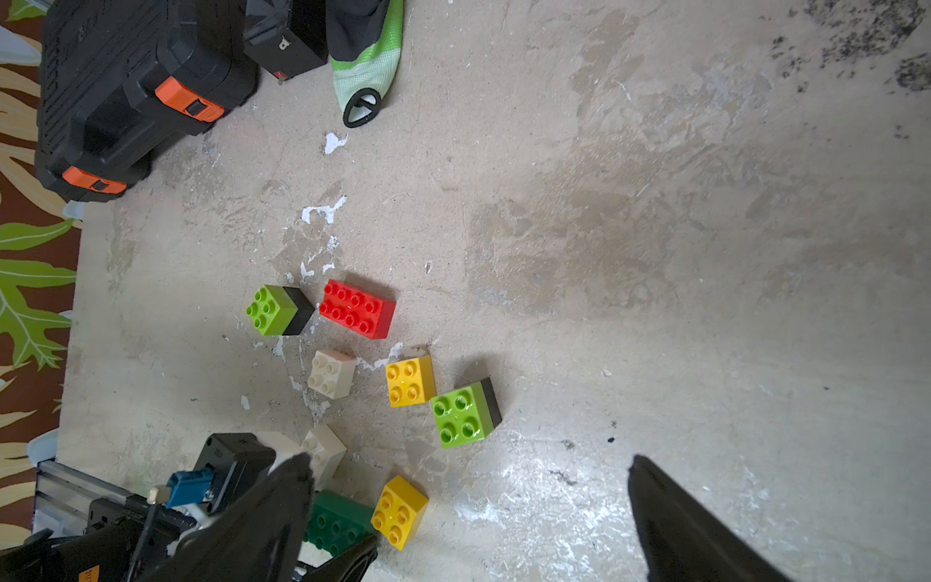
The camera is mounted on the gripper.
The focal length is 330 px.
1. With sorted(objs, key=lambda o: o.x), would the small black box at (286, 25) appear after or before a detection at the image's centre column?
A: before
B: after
A
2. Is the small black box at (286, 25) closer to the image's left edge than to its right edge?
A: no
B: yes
B
